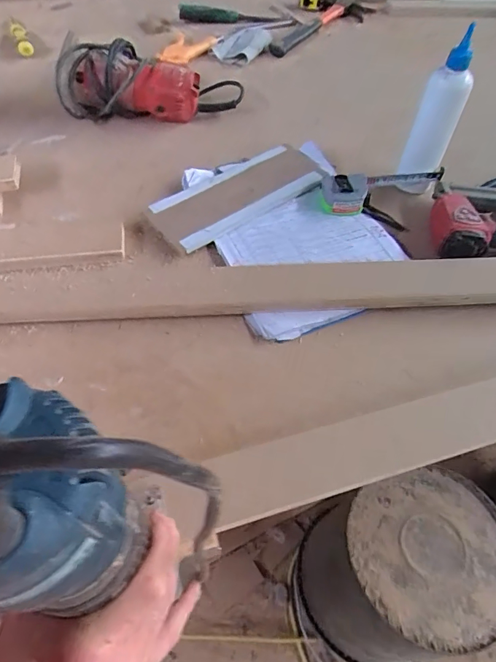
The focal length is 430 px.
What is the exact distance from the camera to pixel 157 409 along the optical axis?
42.8 cm

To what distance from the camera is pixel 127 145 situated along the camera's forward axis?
2.261ft

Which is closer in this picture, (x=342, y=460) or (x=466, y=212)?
(x=342, y=460)

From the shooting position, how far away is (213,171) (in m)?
0.613

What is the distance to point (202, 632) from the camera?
923 millimetres

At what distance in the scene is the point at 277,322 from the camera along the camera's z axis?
0.469 m

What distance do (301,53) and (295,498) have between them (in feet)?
3.000

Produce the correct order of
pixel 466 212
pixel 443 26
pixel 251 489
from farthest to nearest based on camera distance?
pixel 443 26 → pixel 466 212 → pixel 251 489

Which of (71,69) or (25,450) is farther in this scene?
(71,69)

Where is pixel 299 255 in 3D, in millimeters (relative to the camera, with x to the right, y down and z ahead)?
(63, -92, 531)

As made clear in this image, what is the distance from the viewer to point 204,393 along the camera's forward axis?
44.3 cm

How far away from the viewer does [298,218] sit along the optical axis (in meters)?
0.568

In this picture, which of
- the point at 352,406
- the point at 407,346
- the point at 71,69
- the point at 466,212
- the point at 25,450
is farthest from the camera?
the point at 71,69

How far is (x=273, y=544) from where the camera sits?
39.47 inches

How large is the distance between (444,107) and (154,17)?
698 mm

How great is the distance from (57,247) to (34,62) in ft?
1.594

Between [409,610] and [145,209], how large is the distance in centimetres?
68.7

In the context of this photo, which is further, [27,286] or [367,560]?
[367,560]

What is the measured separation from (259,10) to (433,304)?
2.786ft

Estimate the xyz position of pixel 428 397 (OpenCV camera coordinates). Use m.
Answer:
(0.172, 0.063, 0.413)

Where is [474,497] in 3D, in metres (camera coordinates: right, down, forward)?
(0.374, 0.274, 0.715)

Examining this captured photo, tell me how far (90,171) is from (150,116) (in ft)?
0.481

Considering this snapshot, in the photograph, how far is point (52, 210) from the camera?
58.0 cm
